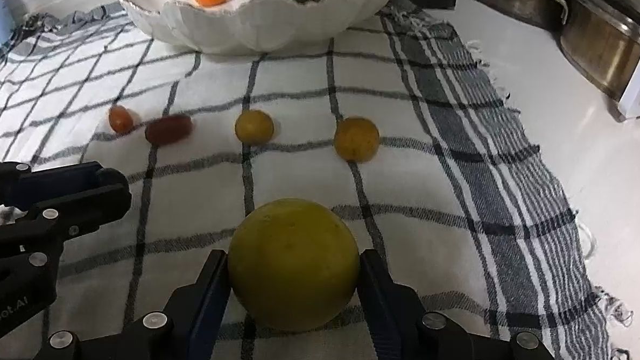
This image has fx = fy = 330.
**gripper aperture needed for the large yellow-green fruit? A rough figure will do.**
4 centimetres

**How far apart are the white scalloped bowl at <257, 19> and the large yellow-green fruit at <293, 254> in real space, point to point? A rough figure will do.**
17 centimetres

